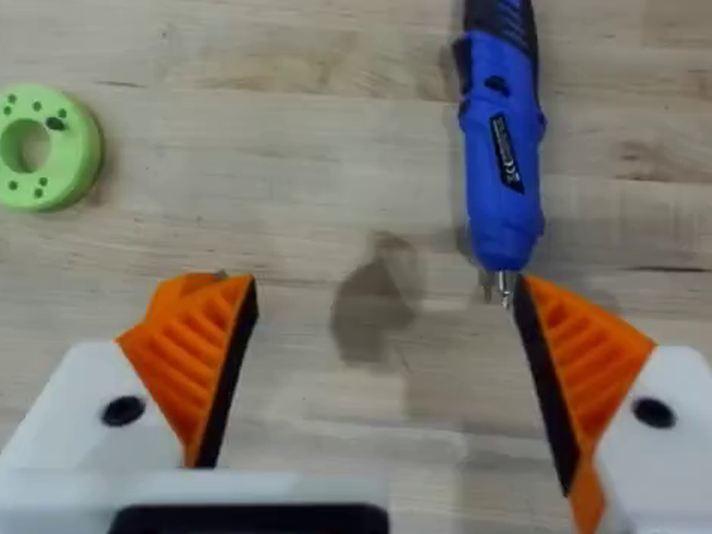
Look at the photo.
Prompt: The point at (477,303) — depth, in inches?
Response: Approx. 15.0 inches.

Prompt: Report the point-to-point distance between the point at (477,303) and the point at (352,450). [inches]
Response: Approx. 5.4 inches.

Prompt: Tell me the distance from the camera to the point at (151,92). [inches]
Response: Approx. 15.9 inches.

Prompt: Looking at this photo, what's the depth of the point at (354,455), in inches?
Response: Approx. 15.4 inches.

Prompt: I want to know how far the point at (352,450) is from the camera. [inches]
Response: Approx. 15.4 inches.

Prompt: Are the camera and the point at (372,367) more than 8 inches apart? Return a boolean.
Response: True

Prompt: How much distance separates the camera from the point at (369,402), in inches?
Response: Approx. 15.3 inches.

Prompt: Checking: how far is the point at (369,402) from the point at (372,367), in inches?
Response: Approx. 1.0 inches.

